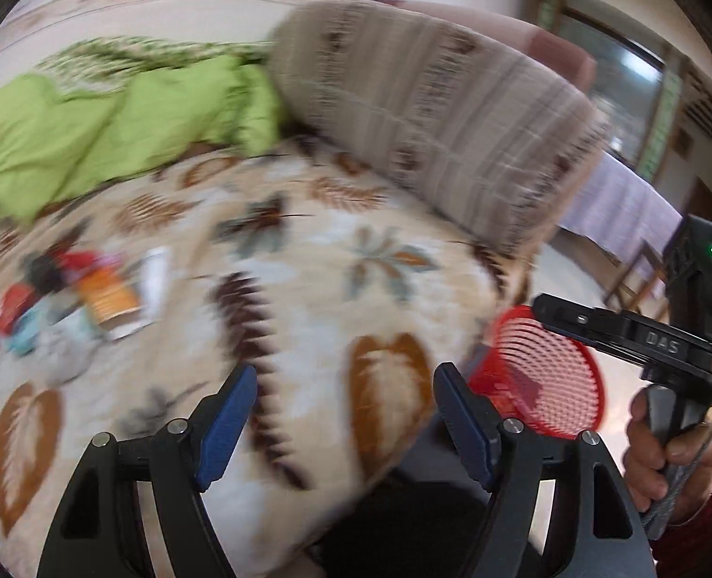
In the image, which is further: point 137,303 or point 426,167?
point 426,167

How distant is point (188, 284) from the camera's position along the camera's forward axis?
0.283 m

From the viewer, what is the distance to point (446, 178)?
0.458m

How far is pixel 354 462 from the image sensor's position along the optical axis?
204mm

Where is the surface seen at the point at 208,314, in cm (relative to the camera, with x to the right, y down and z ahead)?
(-14.4, 2.5, 25.8)

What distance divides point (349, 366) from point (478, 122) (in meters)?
0.405

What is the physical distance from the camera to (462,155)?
1.358ft

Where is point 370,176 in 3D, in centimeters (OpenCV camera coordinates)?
(3.3, -24.6, 60.3)

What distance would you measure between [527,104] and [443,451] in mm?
531

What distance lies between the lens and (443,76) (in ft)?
1.248

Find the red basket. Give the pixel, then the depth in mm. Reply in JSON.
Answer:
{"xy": [543, 377], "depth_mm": 378}

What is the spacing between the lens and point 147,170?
18.29 inches

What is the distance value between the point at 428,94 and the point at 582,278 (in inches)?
65.63

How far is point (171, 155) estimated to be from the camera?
0.497 meters

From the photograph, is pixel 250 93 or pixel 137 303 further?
pixel 250 93

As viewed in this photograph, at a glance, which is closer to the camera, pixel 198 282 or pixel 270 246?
pixel 198 282

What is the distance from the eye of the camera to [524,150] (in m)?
0.343

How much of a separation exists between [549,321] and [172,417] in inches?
10.82

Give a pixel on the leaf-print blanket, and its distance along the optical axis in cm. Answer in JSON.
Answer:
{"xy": [300, 278], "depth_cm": 32.2}
